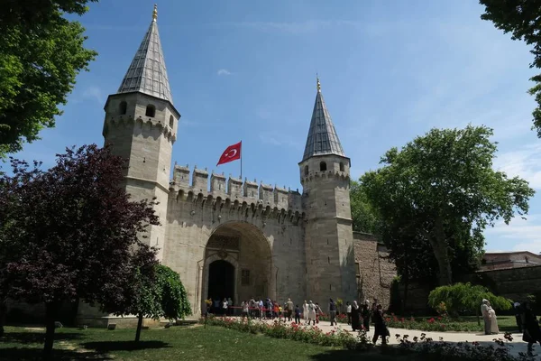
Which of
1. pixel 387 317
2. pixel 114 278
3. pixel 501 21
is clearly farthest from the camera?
pixel 387 317

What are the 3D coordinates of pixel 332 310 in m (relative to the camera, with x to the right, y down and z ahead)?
(3.11, 6.51, 18.81)

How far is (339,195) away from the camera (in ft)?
87.4

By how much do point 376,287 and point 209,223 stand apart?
1440cm

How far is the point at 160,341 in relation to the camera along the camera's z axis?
1259 centimetres

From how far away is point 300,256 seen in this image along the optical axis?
26.4m

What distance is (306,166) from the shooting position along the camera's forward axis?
28.3m

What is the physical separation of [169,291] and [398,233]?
69.1 feet

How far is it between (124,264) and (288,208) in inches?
681

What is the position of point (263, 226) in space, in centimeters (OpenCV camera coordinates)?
(-46, 308, 2530)

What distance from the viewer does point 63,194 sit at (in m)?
9.55

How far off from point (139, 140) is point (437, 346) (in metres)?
16.6

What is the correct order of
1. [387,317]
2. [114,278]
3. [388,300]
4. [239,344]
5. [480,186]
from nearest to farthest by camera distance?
1. [114,278]
2. [239,344]
3. [387,317]
4. [480,186]
5. [388,300]

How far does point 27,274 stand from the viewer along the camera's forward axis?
333 inches

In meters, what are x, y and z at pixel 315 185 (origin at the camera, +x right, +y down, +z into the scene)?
(3.24, 0.36, 27.17)

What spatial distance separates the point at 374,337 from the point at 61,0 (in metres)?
11.7

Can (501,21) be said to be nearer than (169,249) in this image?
Yes

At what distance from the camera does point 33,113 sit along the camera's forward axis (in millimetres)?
12547

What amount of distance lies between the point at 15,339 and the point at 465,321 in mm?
19677

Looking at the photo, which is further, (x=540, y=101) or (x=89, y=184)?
(x=540, y=101)

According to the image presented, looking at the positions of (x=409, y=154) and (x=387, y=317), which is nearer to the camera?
(x=387, y=317)

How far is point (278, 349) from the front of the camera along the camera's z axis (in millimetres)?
11172

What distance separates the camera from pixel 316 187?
88.8 ft
